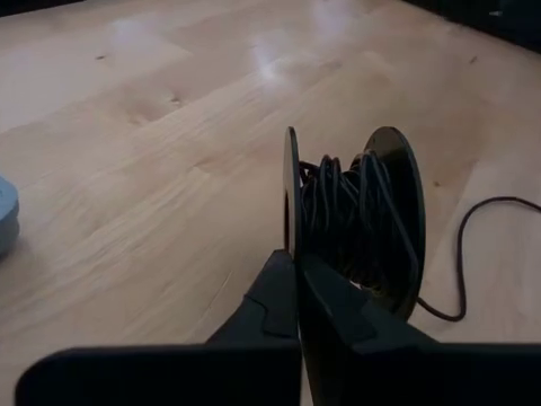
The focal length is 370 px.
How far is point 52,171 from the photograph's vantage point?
0.586 feet

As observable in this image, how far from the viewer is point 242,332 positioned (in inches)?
2.42

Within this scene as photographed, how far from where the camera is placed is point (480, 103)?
0.325 meters

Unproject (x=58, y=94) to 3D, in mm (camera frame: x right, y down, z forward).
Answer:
(-131, -67, 222)

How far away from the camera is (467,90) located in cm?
33.7

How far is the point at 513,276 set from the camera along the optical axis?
0.189 m

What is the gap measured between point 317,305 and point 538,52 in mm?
531

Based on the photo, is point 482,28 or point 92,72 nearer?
point 92,72

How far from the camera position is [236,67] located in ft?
0.939

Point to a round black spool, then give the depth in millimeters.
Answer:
[354,227], 113 millimeters

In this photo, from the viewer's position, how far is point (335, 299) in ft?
0.245

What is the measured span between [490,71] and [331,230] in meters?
0.371

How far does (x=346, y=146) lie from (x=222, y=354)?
0.717 feet

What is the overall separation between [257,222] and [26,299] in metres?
0.101

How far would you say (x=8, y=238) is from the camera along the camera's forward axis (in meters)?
0.135

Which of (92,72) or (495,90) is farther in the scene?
(495,90)

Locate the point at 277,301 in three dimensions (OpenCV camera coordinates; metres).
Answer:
(0.001, 0.020, 0.073)

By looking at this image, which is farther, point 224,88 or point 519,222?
point 224,88
